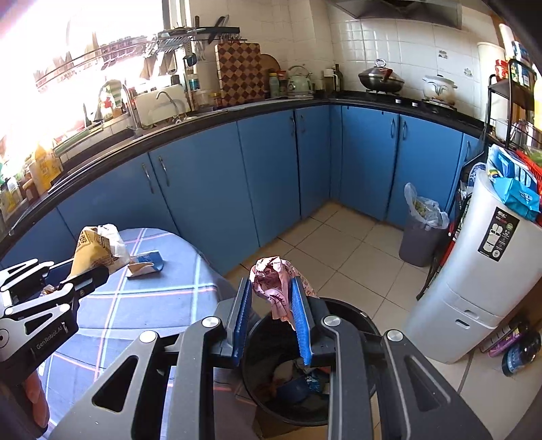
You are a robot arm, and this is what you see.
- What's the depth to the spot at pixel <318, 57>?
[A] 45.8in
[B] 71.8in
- A
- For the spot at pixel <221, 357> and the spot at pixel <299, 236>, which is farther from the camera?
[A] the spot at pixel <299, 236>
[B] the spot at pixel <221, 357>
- A
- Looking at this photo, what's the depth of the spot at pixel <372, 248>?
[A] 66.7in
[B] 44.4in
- B
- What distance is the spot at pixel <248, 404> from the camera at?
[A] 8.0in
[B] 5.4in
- A
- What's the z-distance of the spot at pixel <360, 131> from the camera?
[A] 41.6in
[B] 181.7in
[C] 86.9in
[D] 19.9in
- A
